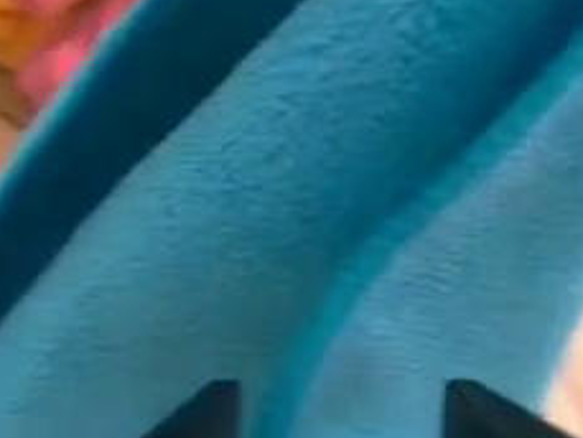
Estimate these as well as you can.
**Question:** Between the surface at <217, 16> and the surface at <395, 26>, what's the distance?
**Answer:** 27mm.

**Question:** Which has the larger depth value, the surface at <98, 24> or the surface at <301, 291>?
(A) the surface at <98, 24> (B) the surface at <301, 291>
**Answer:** A

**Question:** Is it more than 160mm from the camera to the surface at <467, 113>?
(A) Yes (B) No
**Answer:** B

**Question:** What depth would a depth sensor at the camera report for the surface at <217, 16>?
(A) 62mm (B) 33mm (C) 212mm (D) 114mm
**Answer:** D

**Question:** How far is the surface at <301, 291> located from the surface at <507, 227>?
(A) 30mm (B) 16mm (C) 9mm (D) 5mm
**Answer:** A

